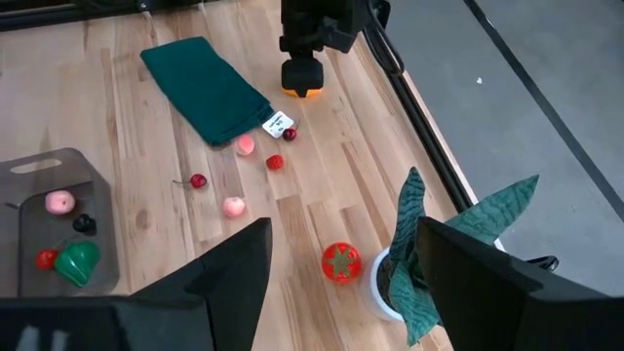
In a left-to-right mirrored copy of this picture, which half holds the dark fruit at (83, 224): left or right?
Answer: right
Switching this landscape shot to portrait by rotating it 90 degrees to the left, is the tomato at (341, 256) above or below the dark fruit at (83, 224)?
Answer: above
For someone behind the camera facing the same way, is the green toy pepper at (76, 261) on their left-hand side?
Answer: yes
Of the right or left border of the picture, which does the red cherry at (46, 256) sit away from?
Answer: right
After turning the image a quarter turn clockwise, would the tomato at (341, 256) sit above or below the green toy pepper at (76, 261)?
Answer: below
